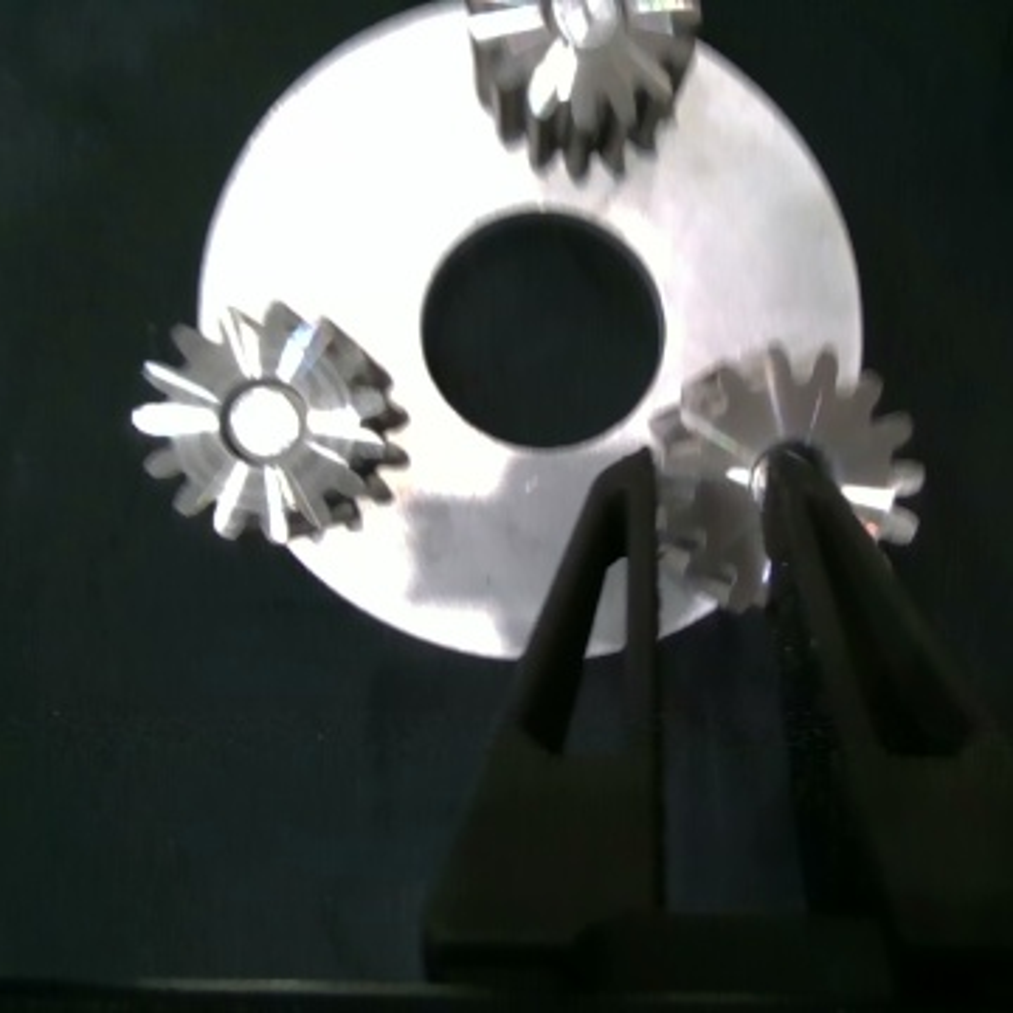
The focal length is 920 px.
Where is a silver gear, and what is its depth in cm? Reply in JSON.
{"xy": [277, 417], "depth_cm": 15.7}
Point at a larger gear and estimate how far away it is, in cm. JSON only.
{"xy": [583, 60], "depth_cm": 16.9}
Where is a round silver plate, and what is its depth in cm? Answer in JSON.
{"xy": [378, 173], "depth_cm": 18.5}
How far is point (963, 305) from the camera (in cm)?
21.3
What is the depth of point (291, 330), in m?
0.159
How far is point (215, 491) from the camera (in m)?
0.154
